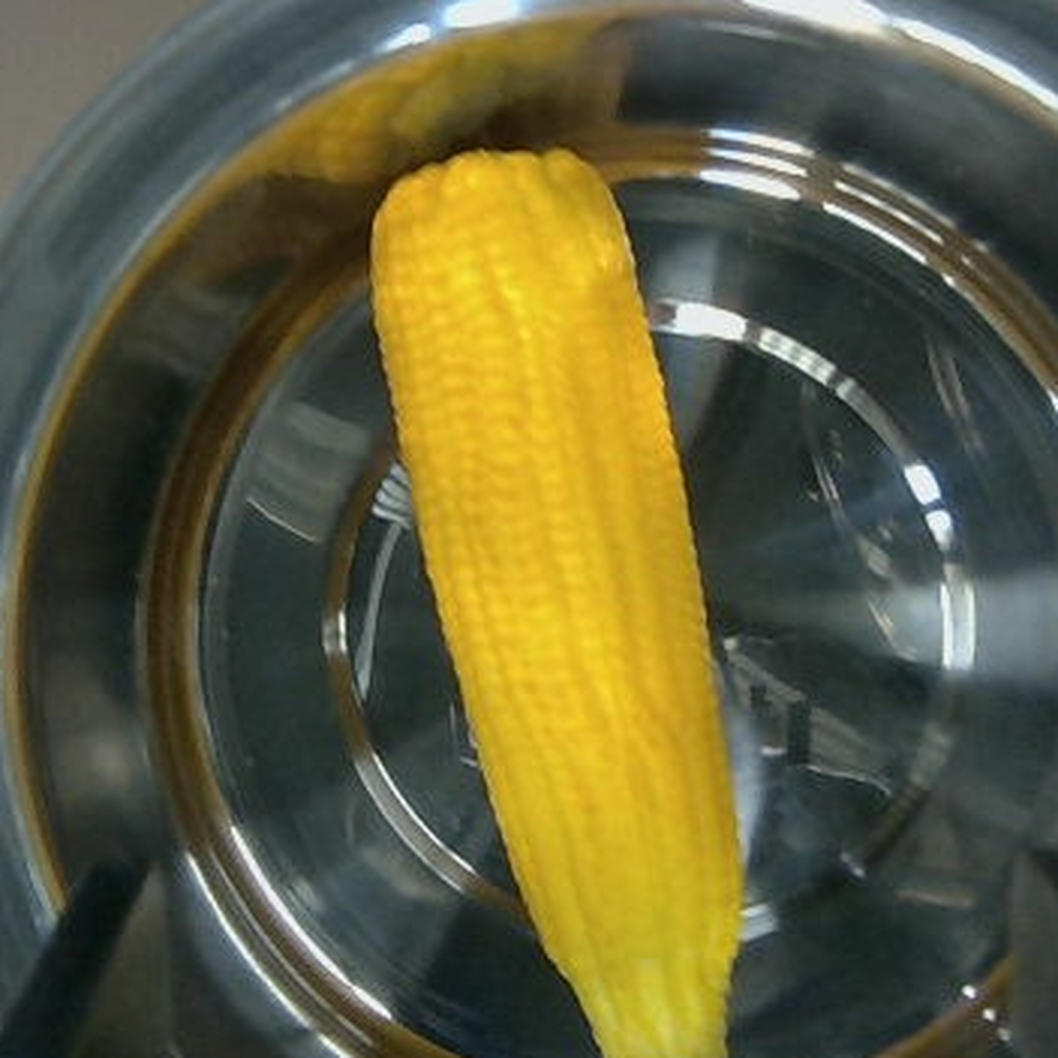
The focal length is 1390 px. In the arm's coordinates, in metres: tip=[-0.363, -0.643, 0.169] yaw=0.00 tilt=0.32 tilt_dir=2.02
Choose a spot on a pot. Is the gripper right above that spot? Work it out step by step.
Pot: at (1038, 323)
Going straight down, the gripper lands at: (606, 807)
Gap right in the picture ≈ 0.079 m
Gap up in the picture ≈ 0.083 m
Picture right, in the arm's axes = (cos(yaw), sin(yaw)) = (cos(0.00), sin(0.00)) = (1.000, 0.000)
Picture up, in the arm's axes = (-sin(yaw), cos(yaw)) = (0.000, 1.000)
Move = gap right · picture right + gap up · picture up = 0.079 · (1.000, 0.000) + 0.083 · (0.000, 1.000) = (0.079, 0.083) m
Goal = tip + move = (-0.363, -0.643) + (0.079, 0.083) = (-0.284, -0.560) m
Length of the move = √(0.079² + 0.083²) = 0.115 m
Lined up (within 0.02 m)? 0.115 ≥ 0.02, so no
